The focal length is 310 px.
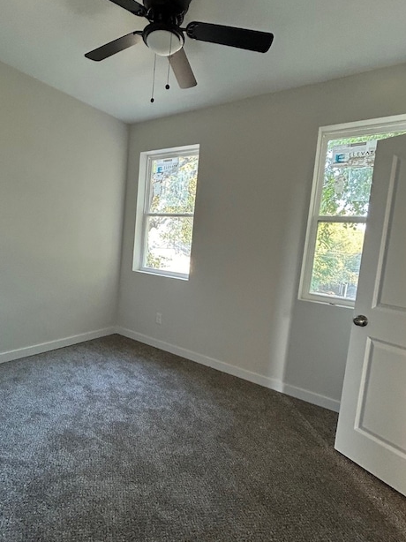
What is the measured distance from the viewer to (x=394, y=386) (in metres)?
1.92

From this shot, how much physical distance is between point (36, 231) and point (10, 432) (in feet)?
6.15

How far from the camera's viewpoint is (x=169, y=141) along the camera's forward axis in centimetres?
356

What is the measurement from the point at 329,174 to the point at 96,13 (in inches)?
81.5

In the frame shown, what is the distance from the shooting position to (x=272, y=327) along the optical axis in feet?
9.74

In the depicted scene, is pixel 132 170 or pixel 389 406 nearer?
pixel 389 406

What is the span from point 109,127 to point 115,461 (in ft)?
11.1

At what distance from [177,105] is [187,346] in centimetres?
257

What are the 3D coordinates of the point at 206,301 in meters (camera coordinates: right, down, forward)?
(0.02, 0.32, 3.35)

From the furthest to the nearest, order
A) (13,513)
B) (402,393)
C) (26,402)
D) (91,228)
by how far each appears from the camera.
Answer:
(91,228)
(26,402)
(402,393)
(13,513)

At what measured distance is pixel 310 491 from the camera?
1.76 m

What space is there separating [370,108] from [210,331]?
7.76 feet

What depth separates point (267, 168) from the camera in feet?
9.66

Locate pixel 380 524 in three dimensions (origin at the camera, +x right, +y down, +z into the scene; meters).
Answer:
(0.86, 1.24, 1.61)

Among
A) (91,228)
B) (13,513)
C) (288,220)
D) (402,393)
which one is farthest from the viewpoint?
(91,228)

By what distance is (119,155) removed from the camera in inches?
150

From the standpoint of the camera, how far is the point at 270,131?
2934mm

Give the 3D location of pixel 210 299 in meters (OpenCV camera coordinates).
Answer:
(0.06, 0.30, 3.32)

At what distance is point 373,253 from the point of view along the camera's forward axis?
2012 millimetres

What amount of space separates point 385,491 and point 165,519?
49.4 inches

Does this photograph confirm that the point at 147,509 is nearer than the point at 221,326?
Yes

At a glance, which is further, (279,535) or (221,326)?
(221,326)

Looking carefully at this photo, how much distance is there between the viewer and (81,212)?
3.44 metres
